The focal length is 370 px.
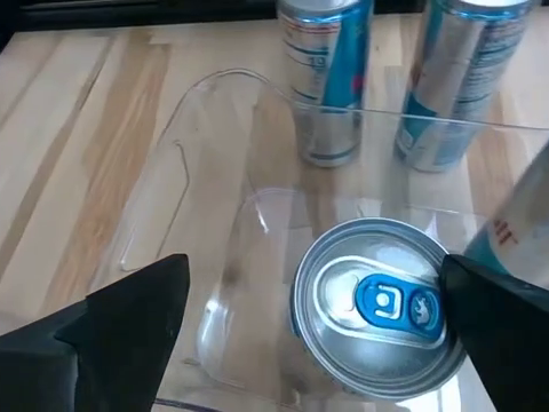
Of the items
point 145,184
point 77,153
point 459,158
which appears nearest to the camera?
point 459,158

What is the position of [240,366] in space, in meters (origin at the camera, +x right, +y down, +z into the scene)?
(-0.021, 0.102, 0.235)

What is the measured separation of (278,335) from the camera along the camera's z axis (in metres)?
0.24

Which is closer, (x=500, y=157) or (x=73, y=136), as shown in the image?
(x=500, y=157)

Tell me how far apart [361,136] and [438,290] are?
0.20 m

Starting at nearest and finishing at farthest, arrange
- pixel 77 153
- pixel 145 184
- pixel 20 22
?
pixel 145 184, pixel 77 153, pixel 20 22

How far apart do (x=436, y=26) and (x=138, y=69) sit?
30.4 cm

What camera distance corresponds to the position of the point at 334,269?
0.368 ft

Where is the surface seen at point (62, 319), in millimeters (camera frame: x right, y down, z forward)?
(-38, 21, 68)

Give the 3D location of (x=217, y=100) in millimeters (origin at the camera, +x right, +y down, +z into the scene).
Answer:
(-53, -99, 352)

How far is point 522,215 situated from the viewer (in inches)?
5.84

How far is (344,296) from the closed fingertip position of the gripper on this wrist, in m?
0.01

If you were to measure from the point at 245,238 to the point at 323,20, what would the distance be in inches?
6.13

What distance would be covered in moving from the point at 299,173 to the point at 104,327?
0.24 metres

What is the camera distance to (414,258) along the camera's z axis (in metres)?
0.11

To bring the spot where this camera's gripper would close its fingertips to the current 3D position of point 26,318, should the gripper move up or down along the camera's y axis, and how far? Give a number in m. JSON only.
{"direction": "down", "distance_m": 0.063}

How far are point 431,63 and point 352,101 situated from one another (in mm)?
51

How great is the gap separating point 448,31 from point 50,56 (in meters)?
0.42

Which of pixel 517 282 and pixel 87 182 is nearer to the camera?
pixel 517 282

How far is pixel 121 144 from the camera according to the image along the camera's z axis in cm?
34.1

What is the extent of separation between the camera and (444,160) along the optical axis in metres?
0.27

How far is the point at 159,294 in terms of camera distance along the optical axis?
8.6 cm

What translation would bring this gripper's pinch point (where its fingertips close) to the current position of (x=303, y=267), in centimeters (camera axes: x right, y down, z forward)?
(-0.4, -0.1, 0.2)

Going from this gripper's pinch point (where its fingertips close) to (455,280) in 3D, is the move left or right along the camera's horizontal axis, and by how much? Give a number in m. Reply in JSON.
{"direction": "right", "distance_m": 0.036}

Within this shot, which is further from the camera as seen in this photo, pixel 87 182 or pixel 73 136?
pixel 73 136

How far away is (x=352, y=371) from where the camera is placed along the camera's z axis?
0.10m

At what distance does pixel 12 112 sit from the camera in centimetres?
38.6
